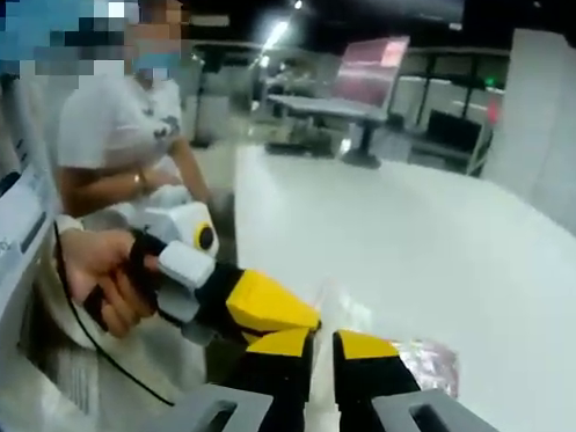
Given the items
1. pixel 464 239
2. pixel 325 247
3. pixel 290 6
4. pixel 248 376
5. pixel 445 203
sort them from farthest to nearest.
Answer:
pixel 290 6, pixel 445 203, pixel 464 239, pixel 325 247, pixel 248 376

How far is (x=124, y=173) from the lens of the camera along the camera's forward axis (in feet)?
1.490

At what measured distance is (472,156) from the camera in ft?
6.989

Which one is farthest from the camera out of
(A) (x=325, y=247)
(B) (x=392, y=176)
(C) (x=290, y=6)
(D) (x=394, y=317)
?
(C) (x=290, y=6)

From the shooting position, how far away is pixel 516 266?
25.5cm

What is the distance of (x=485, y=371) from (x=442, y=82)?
4.247 m

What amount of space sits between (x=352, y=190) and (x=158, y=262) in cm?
36.0

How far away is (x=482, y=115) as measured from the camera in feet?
7.495

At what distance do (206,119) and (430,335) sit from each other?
3808mm

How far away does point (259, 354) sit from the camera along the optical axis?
0.083 meters

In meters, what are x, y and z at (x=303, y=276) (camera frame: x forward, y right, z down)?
(0.216, 0.013, 0.054)

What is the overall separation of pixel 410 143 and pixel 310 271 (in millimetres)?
2209

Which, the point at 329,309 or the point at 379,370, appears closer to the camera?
the point at 379,370

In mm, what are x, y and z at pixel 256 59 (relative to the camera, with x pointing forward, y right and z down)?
(3694, -624, -2756)

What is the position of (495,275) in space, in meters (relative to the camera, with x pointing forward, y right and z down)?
(0.236, 0.276, 0.081)

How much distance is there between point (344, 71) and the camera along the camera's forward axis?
74.3cm

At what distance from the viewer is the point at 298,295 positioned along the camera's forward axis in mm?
194

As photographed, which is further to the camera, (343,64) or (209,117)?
(209,117)

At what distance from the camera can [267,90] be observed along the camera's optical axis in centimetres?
397.2

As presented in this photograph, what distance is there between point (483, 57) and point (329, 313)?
3.950m

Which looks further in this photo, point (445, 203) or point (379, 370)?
point (445, 203)

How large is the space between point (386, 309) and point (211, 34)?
484.6cm

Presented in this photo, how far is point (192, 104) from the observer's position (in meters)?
3.249
